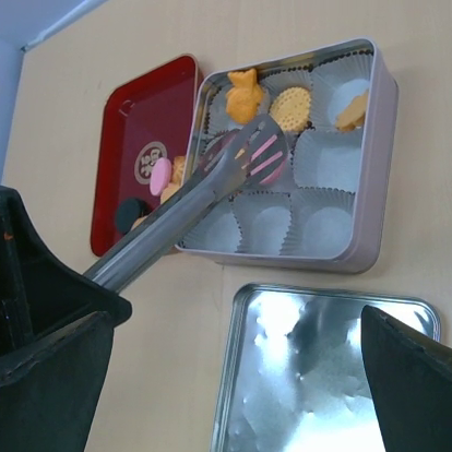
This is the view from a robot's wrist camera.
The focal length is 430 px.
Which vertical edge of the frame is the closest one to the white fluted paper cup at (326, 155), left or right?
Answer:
Right.
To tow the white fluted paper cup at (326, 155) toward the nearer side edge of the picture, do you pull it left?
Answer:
No.
